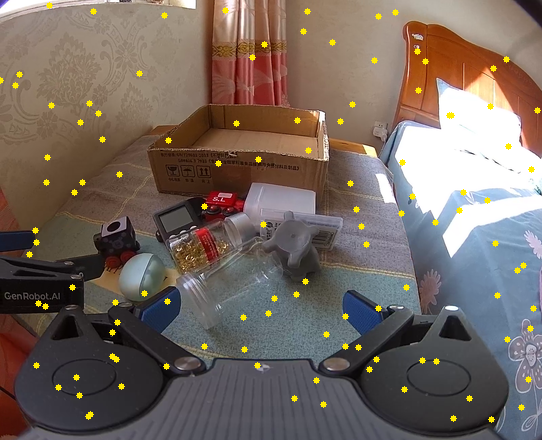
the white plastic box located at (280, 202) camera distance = 29.7 cm
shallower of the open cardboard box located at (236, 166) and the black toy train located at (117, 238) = the black toy train
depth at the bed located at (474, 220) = 52.5 cm
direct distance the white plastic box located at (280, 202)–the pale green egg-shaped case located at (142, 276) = 17.7 cm
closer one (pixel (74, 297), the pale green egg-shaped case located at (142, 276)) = pixel (74, 297)
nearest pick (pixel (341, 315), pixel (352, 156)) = pixel (341, 315)
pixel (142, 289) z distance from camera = 23.0 cm
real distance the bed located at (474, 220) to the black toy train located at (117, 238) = 81.4 cm
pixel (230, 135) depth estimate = 50.7 cm
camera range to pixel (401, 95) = 105.9 cm
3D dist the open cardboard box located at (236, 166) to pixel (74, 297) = 25.3 cm
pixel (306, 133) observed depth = 51.4 cm
